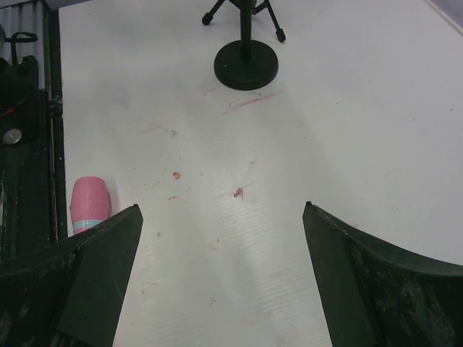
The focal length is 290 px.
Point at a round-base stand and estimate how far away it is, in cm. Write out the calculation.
Position in the image: (251, 74)
Edges: (214, 65), (278, 65)
Span in pixels = 278 - 214 = 64 px
Real span ≈ 10.7 cm
Distance = focal length × real span / span in pixels = 290 × 10.7 / 64 = 48.5 cm
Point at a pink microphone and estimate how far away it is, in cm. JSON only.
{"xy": [90, 205], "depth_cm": 34.6}
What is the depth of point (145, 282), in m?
0.339
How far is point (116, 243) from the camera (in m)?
0.118
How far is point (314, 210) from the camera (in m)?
0.134
